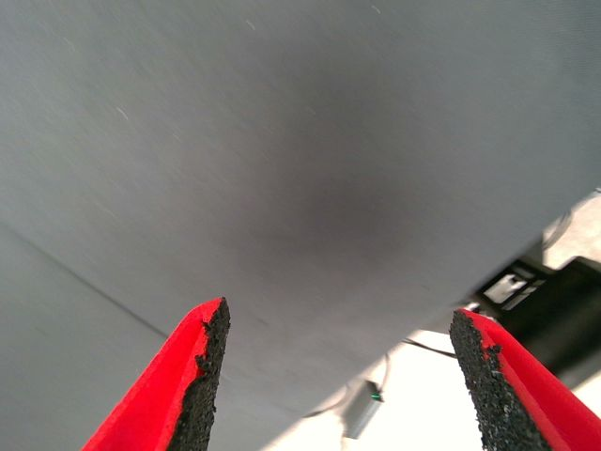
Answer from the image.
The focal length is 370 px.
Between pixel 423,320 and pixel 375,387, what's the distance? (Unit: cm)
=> 119.9 centimetres.
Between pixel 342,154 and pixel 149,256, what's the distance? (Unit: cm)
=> 11.7 centimetres.
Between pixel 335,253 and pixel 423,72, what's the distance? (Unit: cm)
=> 10.7 centimetres.
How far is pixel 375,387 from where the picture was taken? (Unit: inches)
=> 51.6 inches.
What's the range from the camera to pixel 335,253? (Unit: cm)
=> 21.4 centimetres.
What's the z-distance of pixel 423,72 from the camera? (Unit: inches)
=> 7.2 inches.
